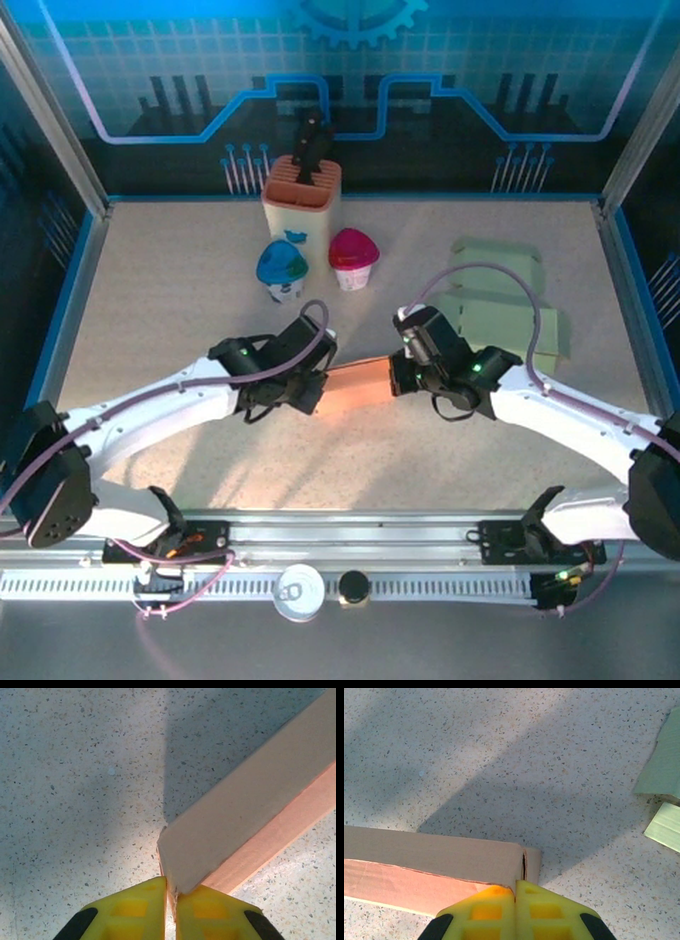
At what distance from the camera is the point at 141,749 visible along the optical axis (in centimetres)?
20.4

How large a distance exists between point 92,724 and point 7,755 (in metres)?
0.096

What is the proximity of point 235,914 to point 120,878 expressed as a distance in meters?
0.162

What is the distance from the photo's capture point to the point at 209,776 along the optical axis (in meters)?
0.200

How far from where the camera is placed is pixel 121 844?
20.4 centimetres

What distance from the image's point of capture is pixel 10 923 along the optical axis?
209 mm

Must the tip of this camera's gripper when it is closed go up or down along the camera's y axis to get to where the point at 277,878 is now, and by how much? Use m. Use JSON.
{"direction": "down", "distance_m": 0.027}

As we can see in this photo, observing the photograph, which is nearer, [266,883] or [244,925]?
[244,925]

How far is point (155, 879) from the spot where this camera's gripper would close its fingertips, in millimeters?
12

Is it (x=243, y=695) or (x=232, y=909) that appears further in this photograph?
(x=243, y=695)

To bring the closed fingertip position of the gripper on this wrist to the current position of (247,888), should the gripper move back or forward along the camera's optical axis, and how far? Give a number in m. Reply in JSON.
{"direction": "forward", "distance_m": 0.103}

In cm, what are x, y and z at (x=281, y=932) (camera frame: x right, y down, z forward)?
(10.9, 11.3, 19.3)

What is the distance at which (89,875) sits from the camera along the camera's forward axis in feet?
0.674

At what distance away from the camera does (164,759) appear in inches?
7.98

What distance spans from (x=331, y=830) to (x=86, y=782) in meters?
0.244

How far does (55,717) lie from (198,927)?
0.780 feet

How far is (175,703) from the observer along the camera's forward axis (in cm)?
20.3

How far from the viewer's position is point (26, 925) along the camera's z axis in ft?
0.683

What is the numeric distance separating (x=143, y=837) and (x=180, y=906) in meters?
0.140

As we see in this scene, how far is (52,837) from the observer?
208 millimetres

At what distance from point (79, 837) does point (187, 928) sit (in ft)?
0.587

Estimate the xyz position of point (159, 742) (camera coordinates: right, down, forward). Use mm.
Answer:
(-8, -71, 203)

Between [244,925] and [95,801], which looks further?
[95,801]

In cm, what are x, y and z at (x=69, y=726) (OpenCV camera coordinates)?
(-10.1, -8.9, 20.9)

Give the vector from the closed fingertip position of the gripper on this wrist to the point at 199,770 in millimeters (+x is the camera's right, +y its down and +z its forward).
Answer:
(29, -76, 108)
